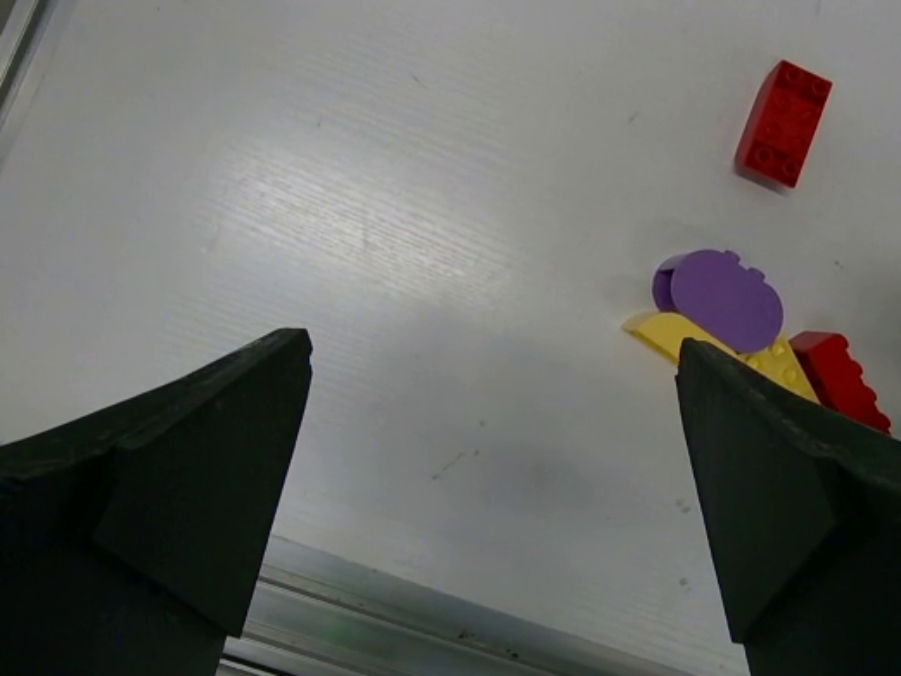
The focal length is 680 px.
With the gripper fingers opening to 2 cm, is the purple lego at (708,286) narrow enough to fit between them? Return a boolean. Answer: False
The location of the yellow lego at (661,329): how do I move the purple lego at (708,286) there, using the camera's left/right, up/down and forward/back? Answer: 2.4 cm to the left, 2.1 cm down and 0.2 cm back.
